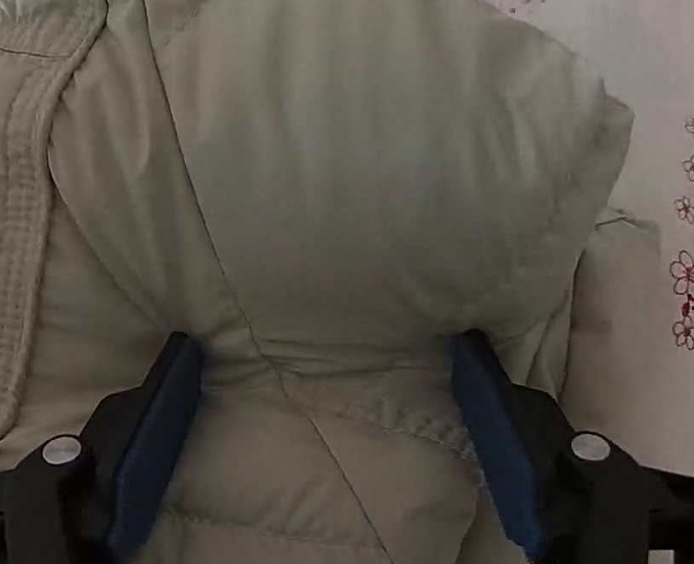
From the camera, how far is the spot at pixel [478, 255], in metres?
The range from the camera to the spot at pixel [478, 255] is 0.106 metres.
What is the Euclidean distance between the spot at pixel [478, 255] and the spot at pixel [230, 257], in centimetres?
Going straight from the spot at pixel [478, 255] to the spot at pixel [230, 257] covers 5.1 centimetres.
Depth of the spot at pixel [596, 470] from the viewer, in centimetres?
The spot at pixel [596, 470] sits 7.1 centimetres from the camera.
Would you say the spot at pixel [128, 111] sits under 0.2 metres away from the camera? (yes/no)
Yes
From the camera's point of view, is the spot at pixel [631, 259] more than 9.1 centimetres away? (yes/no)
Yes
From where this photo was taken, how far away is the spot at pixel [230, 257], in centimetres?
The spot at pixel [230, 257] has a depth from the camera of 10.5 centimetres.
